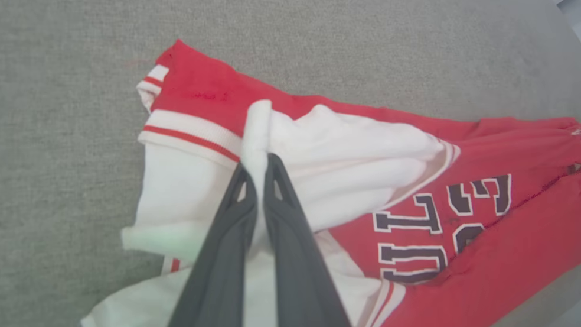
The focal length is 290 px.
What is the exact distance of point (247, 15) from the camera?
0.676 feet

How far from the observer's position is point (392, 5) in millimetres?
276

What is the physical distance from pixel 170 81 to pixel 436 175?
0.192 meters

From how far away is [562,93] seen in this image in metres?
0.359

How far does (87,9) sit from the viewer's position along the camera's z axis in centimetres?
16.2

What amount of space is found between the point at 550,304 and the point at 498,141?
0.158m

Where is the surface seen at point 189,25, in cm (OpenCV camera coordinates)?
(-6.8, -9.3, 18.6)

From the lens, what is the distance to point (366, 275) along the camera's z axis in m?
0.187

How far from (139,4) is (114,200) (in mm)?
129

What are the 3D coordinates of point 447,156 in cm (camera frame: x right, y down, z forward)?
(11.4, -0.6, 21.9)

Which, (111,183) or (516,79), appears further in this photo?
(516,79)

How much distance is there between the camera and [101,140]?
0.477 feet

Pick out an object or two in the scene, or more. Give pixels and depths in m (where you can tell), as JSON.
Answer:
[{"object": "sleeve", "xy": [366, 156]}, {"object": "garment", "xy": [514, 257], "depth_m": 0.242}]

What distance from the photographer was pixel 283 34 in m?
0.214

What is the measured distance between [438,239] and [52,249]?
23.3 centimetres

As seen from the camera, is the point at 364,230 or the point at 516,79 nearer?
the point at 364,230

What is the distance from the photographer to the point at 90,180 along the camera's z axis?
0.139m

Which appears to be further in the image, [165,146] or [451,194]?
[451,194]
